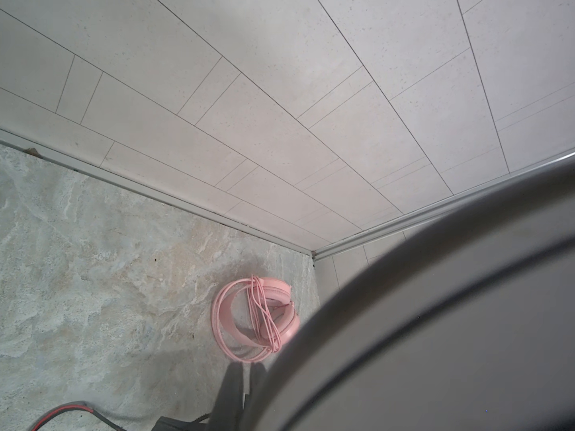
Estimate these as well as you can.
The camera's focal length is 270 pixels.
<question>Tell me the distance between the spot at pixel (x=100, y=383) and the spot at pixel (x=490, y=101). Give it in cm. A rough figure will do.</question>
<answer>80 centimeters</answer>
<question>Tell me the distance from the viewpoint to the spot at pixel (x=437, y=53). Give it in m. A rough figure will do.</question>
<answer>0.45 meters</answer>
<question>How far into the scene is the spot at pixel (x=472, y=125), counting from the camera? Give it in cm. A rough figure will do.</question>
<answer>60 centimeters</answer>
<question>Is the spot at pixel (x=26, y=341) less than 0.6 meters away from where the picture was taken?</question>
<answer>yes</answer>
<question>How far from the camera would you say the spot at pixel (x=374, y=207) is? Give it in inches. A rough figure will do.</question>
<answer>33 inches</answer>
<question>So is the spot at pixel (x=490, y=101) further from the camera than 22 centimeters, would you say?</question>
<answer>yes</answer>
